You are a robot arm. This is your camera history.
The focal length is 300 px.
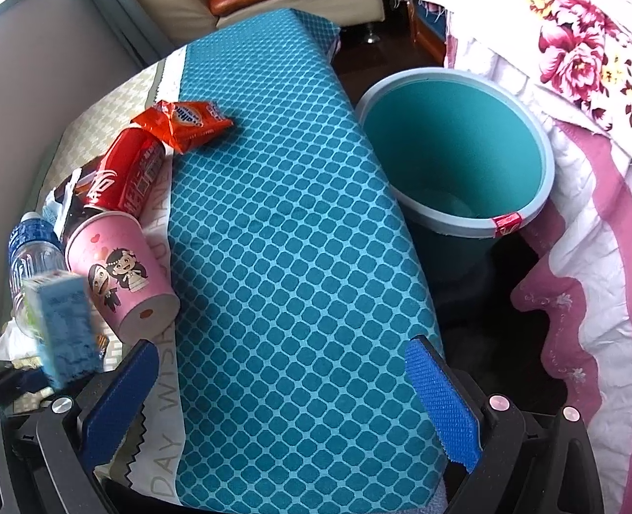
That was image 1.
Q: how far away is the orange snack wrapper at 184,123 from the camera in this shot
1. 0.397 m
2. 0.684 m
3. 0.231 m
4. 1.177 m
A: 3
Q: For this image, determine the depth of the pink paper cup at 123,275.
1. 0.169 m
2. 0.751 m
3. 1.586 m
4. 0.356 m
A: 1
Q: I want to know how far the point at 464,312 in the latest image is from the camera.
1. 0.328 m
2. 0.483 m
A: 2
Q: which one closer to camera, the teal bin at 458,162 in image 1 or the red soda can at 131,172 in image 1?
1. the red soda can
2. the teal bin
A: 1
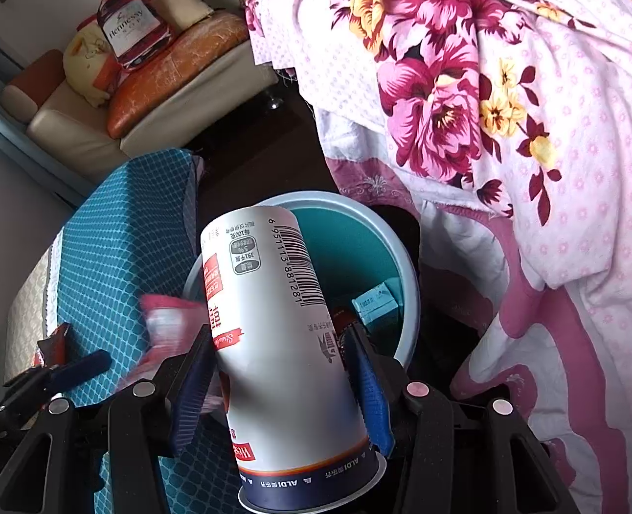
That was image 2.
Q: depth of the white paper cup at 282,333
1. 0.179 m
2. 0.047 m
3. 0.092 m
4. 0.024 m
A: 3
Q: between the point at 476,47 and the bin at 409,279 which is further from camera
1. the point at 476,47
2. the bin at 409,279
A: 2
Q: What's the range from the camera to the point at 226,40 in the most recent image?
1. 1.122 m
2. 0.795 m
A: 2
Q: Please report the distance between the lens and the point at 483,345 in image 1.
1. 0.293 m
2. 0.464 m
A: 2
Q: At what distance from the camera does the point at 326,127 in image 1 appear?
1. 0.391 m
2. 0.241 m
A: 2
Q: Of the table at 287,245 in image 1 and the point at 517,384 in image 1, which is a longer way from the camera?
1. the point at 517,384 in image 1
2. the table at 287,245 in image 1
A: 1
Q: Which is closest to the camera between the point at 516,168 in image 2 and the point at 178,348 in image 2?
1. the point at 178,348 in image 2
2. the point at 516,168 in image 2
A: 2
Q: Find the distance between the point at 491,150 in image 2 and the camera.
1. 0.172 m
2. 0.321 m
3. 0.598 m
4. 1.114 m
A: 1
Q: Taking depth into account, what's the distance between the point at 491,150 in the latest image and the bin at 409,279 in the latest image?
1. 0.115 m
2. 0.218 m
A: 1
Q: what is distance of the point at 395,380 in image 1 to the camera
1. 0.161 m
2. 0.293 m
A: 1
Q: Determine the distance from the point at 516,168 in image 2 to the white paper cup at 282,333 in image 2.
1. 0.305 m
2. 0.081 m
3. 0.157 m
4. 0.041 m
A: 3
